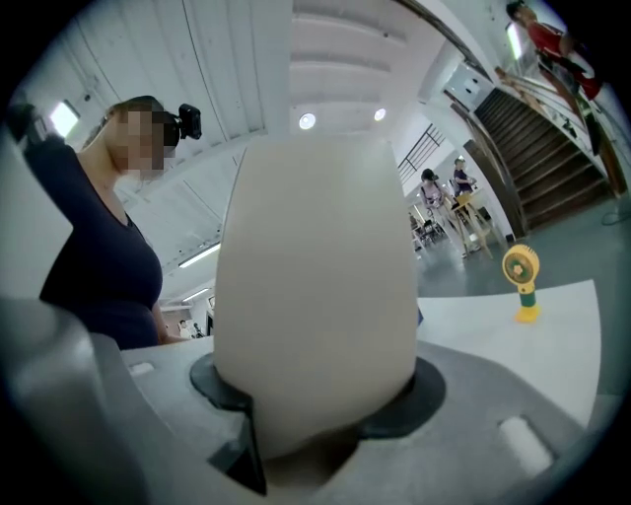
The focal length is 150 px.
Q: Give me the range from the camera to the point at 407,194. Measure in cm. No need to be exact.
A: Looks like 638cm.
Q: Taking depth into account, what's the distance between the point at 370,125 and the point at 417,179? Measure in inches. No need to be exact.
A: About 137in apart.
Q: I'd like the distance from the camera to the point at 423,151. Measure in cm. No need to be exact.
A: Roughly 456cm from the viewpoint.
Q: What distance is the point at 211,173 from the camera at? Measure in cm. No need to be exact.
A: Roughly 168cm from the viewpoint.
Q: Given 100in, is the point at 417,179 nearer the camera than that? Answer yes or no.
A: No
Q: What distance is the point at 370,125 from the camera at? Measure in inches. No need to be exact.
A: Looks like 224in.
